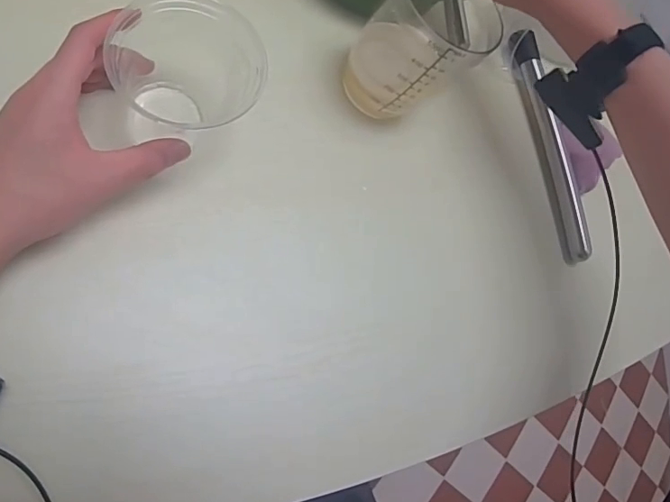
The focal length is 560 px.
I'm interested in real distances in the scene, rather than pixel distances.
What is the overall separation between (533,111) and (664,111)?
21.1cm

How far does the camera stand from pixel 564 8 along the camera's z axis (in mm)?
369

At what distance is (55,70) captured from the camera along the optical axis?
0.276 m

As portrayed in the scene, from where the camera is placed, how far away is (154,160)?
31.1 centimetres

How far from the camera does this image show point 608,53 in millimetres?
351

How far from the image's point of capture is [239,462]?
0.337m

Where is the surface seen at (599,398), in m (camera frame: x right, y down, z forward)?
(0.742, 0.422, 1.386)

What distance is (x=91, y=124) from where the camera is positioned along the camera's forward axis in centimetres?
34.6

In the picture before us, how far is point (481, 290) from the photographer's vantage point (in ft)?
1.484

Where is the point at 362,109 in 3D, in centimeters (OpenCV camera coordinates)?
(2.4, -11.5, 44.3)

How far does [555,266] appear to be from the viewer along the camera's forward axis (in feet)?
1.619

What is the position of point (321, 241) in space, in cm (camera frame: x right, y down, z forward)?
(-1.0, -0.7, 40.3)

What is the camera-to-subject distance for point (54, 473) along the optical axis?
0.284m
